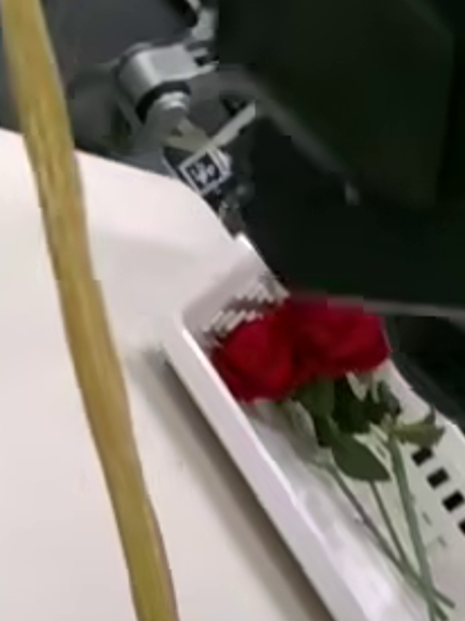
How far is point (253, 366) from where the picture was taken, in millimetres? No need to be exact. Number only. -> 711
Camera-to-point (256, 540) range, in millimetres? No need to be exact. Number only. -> 627
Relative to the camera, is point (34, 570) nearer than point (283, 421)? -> Yes
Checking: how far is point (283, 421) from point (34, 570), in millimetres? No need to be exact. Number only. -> 373
